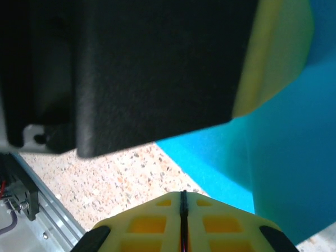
### How far away from the fingertips is the paper at pixel <303, 153>? Reply in plain English.
Around 5.1 cm, I'd say.

